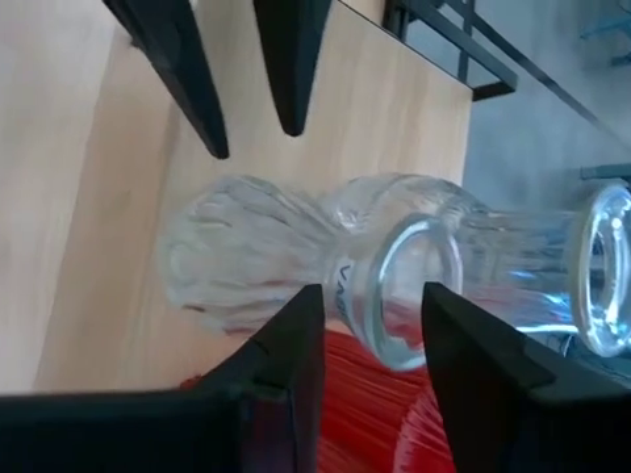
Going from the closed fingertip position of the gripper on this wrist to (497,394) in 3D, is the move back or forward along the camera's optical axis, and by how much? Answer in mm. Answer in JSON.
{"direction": "back", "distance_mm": 43}

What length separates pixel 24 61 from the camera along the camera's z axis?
10.48 inches

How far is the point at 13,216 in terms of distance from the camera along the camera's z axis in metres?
0.264

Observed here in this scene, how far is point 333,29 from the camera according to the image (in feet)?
0.737

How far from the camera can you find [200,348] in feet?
1.098

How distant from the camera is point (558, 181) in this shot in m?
2.460

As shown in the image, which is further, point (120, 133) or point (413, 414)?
point (120, 133)

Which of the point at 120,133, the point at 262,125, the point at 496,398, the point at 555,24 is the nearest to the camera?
the point at 496,398

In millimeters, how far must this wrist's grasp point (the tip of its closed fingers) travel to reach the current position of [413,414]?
55

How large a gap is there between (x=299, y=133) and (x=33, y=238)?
204mm

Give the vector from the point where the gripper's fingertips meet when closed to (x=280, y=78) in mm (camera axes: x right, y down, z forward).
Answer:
(-26, -78, 51)

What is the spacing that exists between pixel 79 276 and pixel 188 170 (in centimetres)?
10.7

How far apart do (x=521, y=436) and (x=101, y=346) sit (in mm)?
296

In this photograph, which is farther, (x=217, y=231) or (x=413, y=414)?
(x=217, y=231)

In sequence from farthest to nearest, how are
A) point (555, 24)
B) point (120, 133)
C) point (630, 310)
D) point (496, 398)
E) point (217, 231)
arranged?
point (555, 24) → point (120, 133) → point (217, 231) → point (630, 310) → point (496, 398)

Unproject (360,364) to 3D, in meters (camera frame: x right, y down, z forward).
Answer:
(0.018, 0.051, 0.169)

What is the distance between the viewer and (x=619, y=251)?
125 millimetres

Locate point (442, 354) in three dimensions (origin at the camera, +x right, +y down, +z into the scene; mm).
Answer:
(26, 24, 88)

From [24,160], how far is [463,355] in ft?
0.949

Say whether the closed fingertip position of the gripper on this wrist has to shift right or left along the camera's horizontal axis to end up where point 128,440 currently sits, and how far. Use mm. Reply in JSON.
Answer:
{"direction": "left", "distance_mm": 29}

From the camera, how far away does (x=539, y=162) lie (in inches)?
91.84

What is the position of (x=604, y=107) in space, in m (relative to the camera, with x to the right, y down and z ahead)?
(1.957, -0.877, 2.821)

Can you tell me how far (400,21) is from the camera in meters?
0.444

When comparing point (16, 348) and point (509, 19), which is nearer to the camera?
point (16, 348)

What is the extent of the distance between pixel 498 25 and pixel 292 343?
96.54 inches

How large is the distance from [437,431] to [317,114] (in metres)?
0.155

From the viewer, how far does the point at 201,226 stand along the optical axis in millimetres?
178
